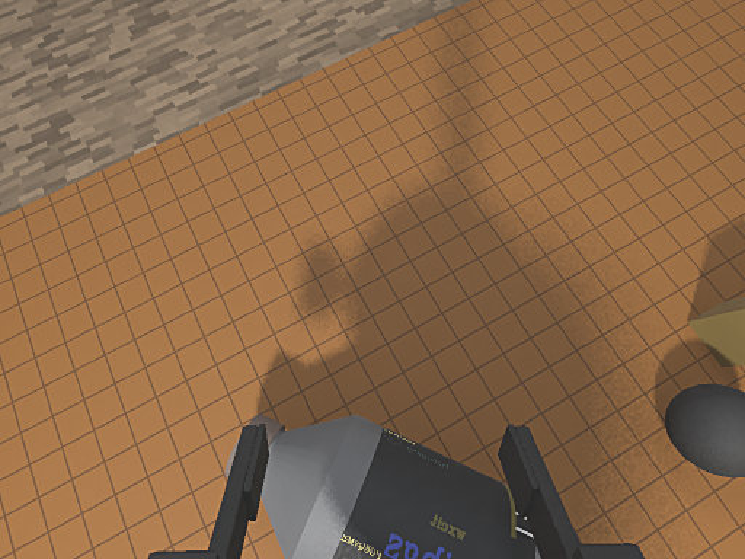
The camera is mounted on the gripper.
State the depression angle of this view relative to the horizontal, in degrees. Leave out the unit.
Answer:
74
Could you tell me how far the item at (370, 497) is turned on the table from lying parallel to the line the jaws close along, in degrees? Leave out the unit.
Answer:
23
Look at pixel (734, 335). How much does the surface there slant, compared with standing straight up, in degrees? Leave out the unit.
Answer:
0
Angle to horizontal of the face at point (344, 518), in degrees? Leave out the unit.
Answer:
1
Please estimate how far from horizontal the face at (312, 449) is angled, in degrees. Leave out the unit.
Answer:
49
